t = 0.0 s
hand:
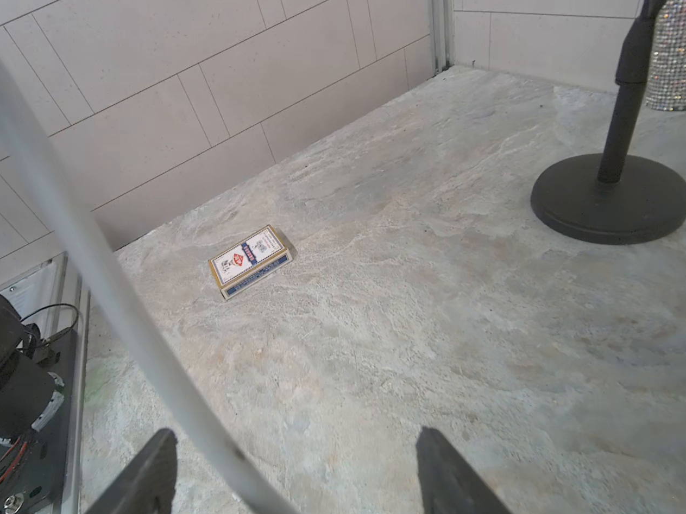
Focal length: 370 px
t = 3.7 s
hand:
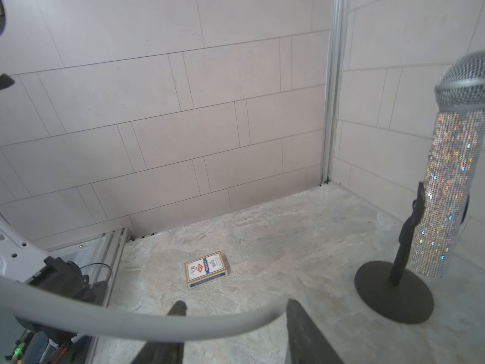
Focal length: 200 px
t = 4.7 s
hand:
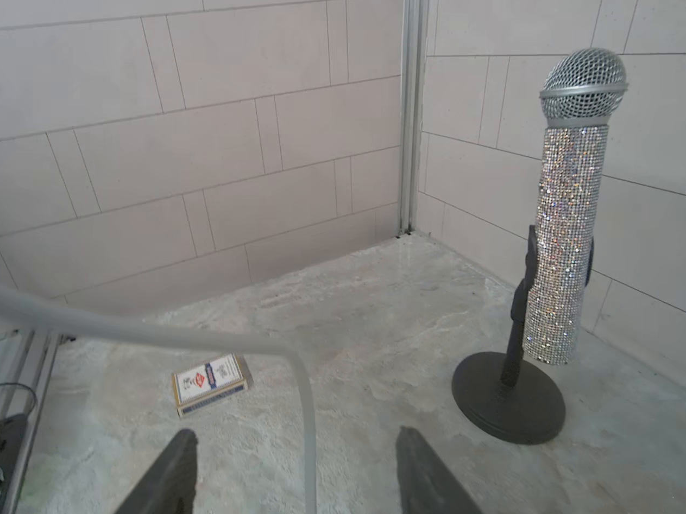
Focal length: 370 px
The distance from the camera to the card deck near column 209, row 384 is 19 inches.
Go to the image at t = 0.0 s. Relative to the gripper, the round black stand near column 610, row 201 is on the right.
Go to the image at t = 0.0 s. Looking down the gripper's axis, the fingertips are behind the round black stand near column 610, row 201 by 10 inches.
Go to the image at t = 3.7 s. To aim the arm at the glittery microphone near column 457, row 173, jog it 9 inches right and 0 inches up.
